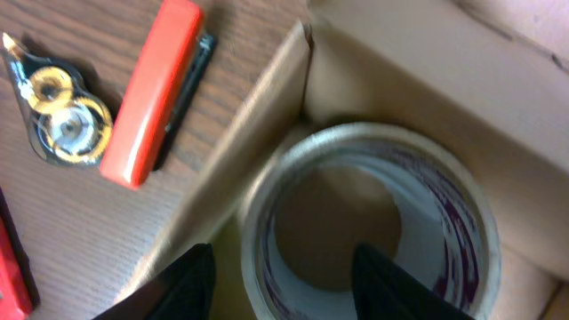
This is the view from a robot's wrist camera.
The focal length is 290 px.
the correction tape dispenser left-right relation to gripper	left
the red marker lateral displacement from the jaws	left by 6.4 centimetres
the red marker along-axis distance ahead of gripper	7.1 centimetres
